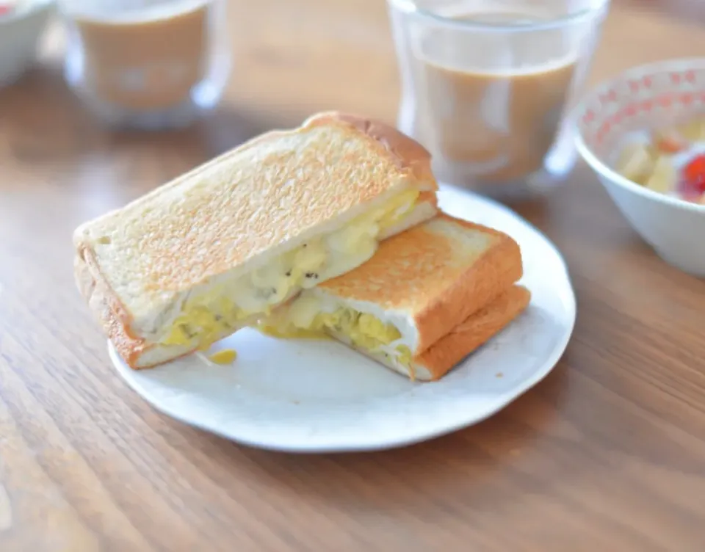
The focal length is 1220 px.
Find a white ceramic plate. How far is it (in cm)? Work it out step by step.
Pixel: (358, 385)
Edges: (167, 415), (571, 316)
Span in the image = √((571 - 167)² + (415 - 316)²) = 416 px
True span ≈ 15.4 cm
Distance = focal length · true span / span in the image = 1220 · 15.4 / 416 = 45.2 cm
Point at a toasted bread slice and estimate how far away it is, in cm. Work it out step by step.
Pixel: (250, 233)
Edges: (91, 306), (423, 150)
Span in the image = √((423 - 91)² + (306 - 150)²) = 367 px
True span ≈ 14.6 cm
Distance = focal length · true span / span in the image = 1220 · 14.6 / 367 = 48.5 cm
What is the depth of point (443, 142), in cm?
56.9
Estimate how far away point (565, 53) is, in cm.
54.5
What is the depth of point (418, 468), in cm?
42.3
